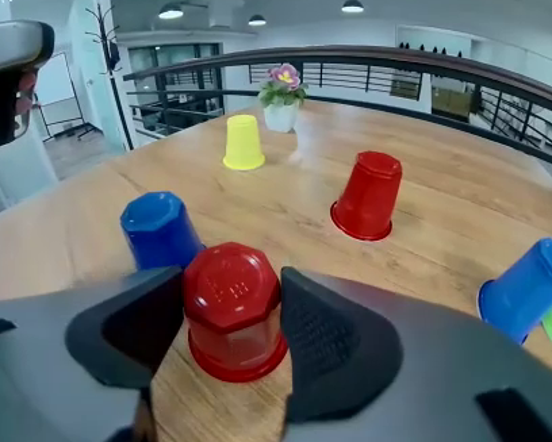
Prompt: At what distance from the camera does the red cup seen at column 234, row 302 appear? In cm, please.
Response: 8.8 cm.

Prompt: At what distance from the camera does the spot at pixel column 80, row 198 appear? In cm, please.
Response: 23.8 cm.

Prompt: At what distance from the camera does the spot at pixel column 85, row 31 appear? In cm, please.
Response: 102.3 cm.

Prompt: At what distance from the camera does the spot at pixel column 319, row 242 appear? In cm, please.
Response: 21.9 cm.

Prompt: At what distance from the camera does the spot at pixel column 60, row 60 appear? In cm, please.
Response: 163.8 cm.

